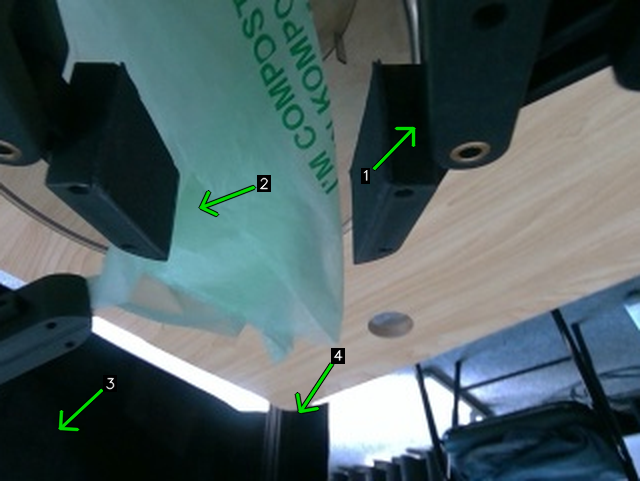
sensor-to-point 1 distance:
3 inches
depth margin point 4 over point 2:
56 inches
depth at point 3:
44 inches
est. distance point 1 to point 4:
64 inches
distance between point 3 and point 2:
51 inches
